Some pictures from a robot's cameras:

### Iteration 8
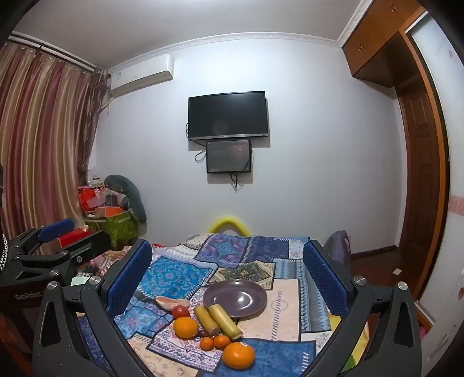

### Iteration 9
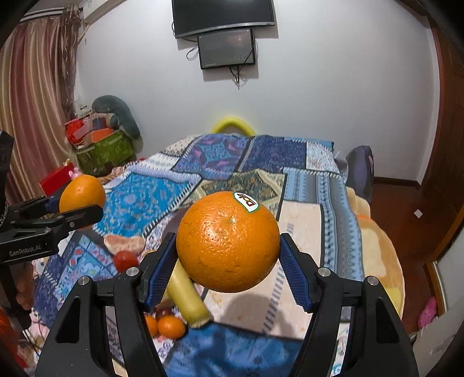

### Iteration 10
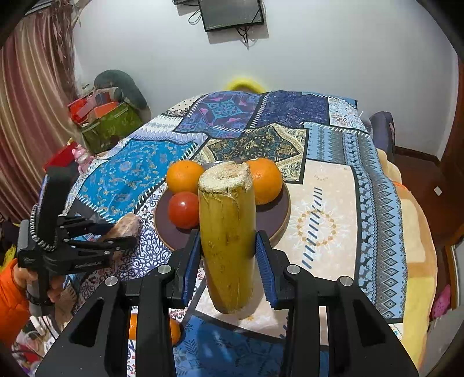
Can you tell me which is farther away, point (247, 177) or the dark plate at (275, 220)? The dark plate at (275, 220) is deeper.
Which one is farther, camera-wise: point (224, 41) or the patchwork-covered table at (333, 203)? My answer is point (224, 41).
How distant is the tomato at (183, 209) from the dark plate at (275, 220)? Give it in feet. Best guess: 0.4 ft.
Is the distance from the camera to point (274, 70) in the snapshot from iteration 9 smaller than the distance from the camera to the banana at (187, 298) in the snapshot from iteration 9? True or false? False.
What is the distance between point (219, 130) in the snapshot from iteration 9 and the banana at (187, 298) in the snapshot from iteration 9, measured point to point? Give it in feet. roughly 4.4 ft
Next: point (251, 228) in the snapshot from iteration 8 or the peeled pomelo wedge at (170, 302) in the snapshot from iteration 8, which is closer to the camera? Should be the peeled pomelo wedge at (170, 302) in the snapshot from iteration 8.
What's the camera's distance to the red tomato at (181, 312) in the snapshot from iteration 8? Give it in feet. 1.3 ft, roughly.
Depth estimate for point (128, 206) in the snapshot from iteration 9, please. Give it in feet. 1.4 ft.
